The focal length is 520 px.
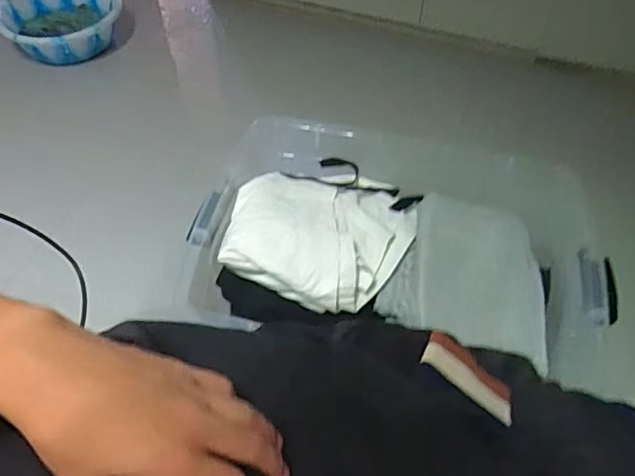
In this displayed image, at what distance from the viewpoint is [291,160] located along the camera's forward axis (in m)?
0.96

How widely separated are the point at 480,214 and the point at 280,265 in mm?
375

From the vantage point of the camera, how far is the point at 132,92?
1836 millimetres

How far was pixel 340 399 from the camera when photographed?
0.39 m

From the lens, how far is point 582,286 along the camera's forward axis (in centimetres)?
80.3

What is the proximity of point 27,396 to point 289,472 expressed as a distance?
174mm

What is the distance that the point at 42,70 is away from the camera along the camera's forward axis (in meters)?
1.87

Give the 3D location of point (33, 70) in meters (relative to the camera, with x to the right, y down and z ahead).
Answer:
(-1.025, -0.605, 1.882)

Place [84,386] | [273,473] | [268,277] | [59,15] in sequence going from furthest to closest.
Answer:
1. [59,15]
2. [268,277]
3. [273,473]
4. [84,386]

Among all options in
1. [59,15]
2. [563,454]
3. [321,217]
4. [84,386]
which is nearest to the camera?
[84,386]

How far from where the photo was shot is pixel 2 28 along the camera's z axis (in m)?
1.42

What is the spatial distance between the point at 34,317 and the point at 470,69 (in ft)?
5.97

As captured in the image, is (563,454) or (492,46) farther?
(492,46)

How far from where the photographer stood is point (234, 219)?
800 millimetres

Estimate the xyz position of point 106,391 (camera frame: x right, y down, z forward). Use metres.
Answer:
(-0.108, 0.078, 0.267)

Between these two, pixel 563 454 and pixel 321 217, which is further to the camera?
pixel 321 217

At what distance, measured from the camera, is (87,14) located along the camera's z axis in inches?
60.43

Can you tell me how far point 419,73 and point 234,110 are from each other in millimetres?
697

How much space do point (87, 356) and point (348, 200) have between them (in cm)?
66.2

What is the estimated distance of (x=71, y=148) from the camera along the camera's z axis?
1890mm

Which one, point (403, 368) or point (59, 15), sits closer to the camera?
point (403, 368)

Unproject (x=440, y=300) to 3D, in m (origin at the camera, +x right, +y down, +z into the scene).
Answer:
(0.195, 0.100, 0.825)

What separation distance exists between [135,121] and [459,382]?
184.0cm
